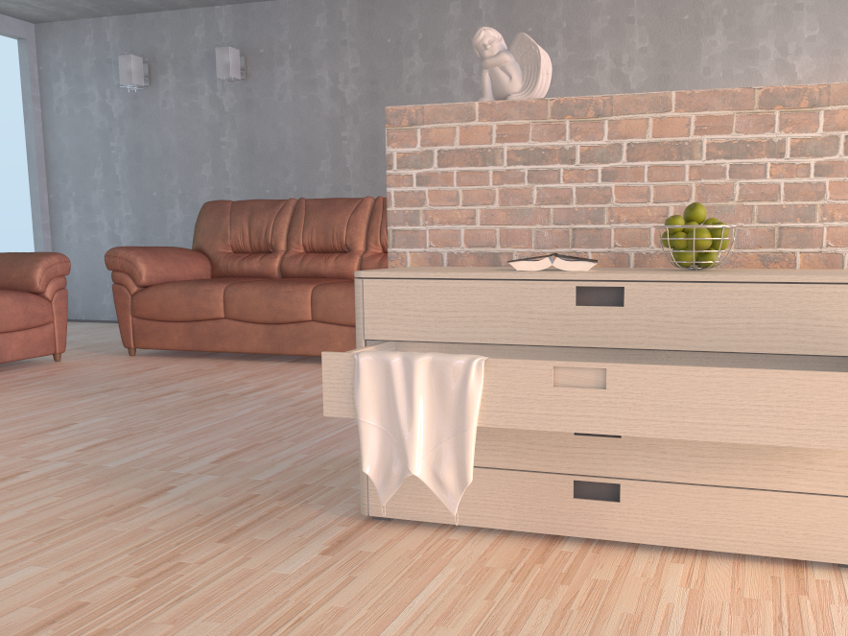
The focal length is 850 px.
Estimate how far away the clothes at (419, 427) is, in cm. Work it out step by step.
Opposite edges: (454, 354), (454, 523)
Physical size ~ 35.5 cm
Apparent size = 523 - 354 = 169 px
Distance = focal length * physical size / apparent size = 850 * 35.5 / 169 = 178.6 cm
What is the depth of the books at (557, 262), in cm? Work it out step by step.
Opposite edges: (508, 261), (596, 263)
Physical size ~ 21.0 cm
Apparent size = sqrt((596 - 508)**2 + (263 - 261)**2) = 88 px
Distance = focal length * physical size / apparent size = 850 * 21.0 / 88 = 202.8 cm
